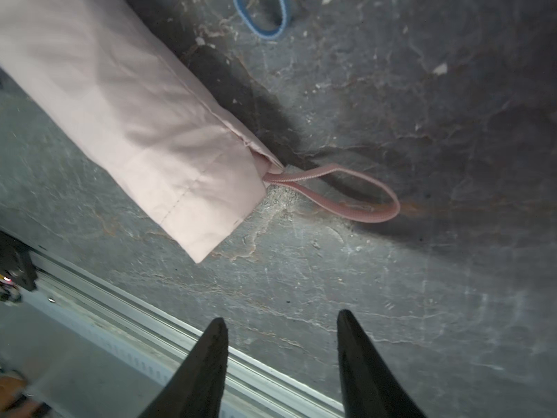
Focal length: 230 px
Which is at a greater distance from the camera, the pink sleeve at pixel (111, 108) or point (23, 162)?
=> Point (23, 162).
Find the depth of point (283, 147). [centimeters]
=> 12.6 centimeters.
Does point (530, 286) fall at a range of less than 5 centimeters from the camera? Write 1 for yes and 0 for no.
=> 0
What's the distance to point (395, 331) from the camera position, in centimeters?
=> 14.9 centimeters.
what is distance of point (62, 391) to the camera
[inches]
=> 18.0 inches.
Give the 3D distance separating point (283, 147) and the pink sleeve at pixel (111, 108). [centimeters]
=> 7.9 centimeters.
